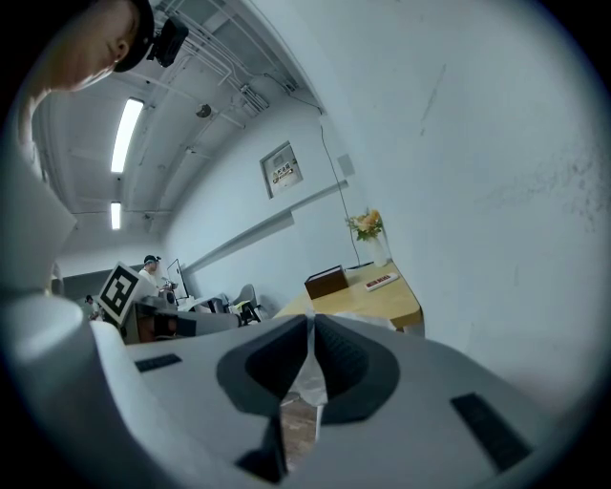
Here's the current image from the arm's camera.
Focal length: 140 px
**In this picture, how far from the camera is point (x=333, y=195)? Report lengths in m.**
1.35 m

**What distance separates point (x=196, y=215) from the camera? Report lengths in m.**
2.33 m

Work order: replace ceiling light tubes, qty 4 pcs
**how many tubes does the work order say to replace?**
4 pcs

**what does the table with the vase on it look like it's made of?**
light wood or wood laminate

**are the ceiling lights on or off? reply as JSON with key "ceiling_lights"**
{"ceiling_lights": "on"}

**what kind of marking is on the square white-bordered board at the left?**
black and white fiducial-style marker

